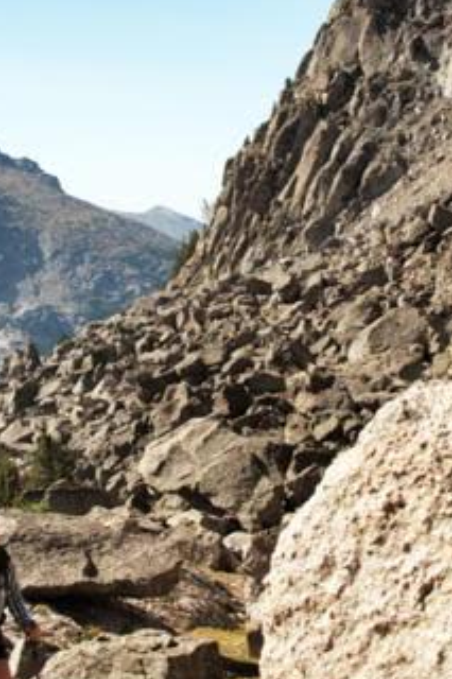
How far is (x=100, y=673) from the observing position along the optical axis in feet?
66.8

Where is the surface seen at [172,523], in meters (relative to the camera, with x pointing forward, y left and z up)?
(45.18, 1.92, -6.61)

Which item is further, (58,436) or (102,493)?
(58,436)

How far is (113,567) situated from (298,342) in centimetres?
3655

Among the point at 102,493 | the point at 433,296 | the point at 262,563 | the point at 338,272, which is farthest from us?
the point at 338,272

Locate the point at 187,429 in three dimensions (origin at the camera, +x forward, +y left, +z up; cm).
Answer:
(5599, 172, -405)

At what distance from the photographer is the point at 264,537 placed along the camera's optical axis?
134 feet

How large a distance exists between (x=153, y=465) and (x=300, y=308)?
22.0 metres

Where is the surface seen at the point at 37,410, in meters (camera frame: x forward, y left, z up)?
(78.79, 12.02, -4.48)

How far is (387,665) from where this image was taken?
10612mm

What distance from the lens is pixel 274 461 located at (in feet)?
163

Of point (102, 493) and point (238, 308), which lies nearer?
point (102, 493)

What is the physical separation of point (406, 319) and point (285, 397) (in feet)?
25.7

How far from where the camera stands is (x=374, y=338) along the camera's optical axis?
6086cm

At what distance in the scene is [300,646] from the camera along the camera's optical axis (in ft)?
37.5

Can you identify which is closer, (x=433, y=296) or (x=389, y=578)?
(x=389, y=578)

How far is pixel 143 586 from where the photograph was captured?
1173 inches

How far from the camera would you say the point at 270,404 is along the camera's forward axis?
187 feet

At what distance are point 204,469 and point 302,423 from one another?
499 cm

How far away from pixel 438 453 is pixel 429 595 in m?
1.24

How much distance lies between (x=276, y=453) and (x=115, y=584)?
21.1 metres

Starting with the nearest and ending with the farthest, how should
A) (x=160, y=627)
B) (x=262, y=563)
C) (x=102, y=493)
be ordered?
(x=160, y=627) → (x=262, y=563) → (x=102, y=493)

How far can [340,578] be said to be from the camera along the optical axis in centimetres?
1128
